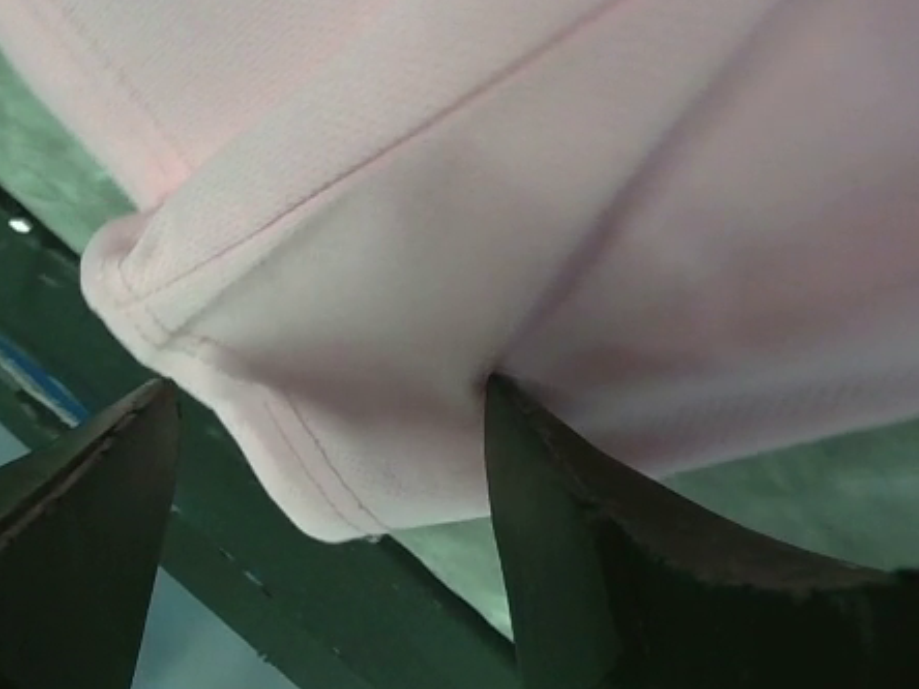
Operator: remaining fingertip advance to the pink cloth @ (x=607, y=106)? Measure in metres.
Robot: About 0.007 metres.
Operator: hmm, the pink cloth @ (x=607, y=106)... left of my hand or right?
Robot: Right.
